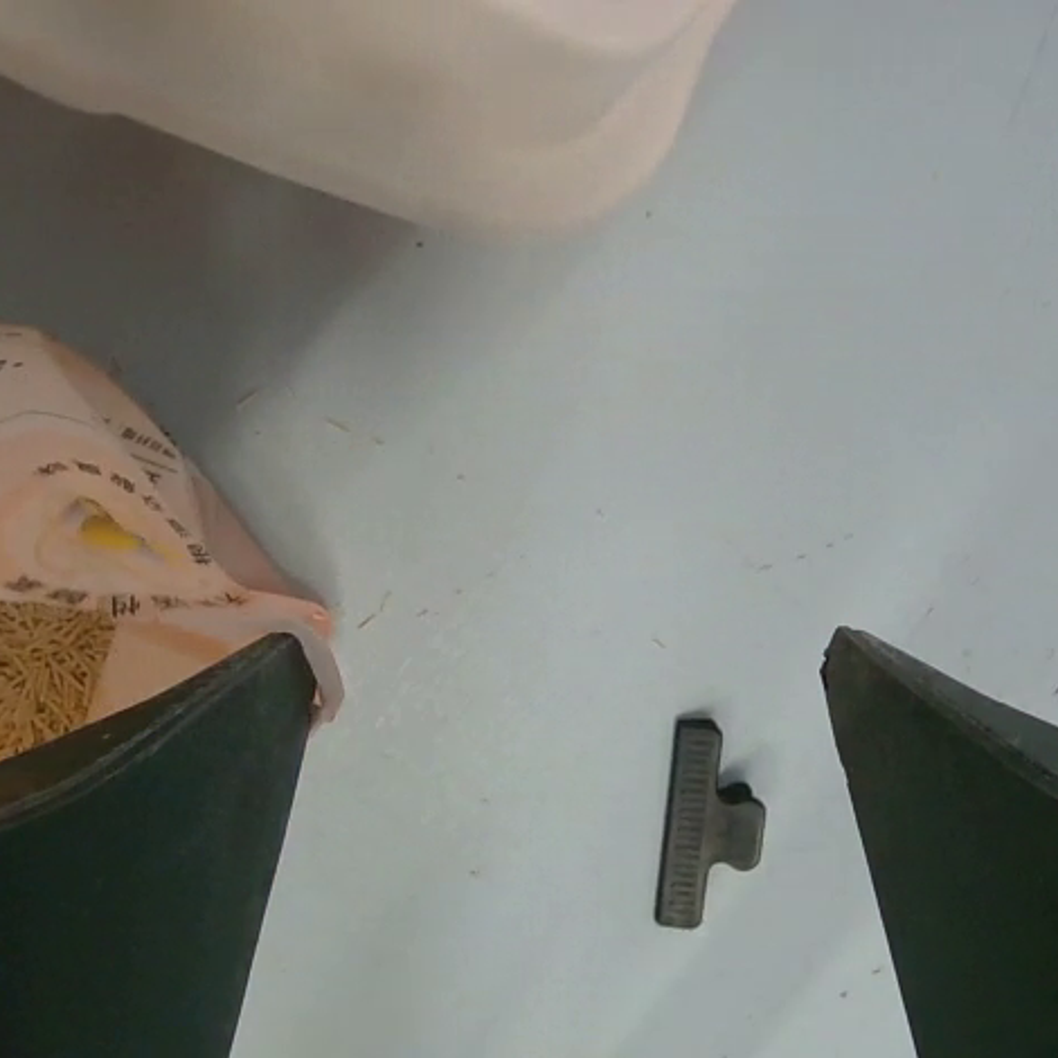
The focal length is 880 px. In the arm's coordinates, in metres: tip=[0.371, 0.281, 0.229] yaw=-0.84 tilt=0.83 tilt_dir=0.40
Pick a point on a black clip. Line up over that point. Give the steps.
Black clip: at (712, 827)
Spot straight below the gripper: (400, 531)
Gap right in the picture ≈ 0.137 m
Gap up in the picture ≈ -0.143 m
Picture right, in the arm's axes = (cos(yaw), sin(yaw)) = (cos(-0.84), sin(-0.84)) = (0.667, -0.745)
Picture up, in the arm's axes = (-sin(yaw), cos(yaw)) = (0.745, 0.667)
Move = gap right · picture right + gap up · picture up = 0.137 · (0.667, -0.745) + (-0.143) · (0.745, 0.667) = (-0.015, -0.197) m
Target = tip + move = (0.371, 0.281) + (-0.015, -0.197) = (0.356, 0.084) m
Distance to move = √((-0.015)² + (-0.197)²) = 0.198 m
Already lined up (within 0.02 m)? 0.198 ≥ 0.02, so no
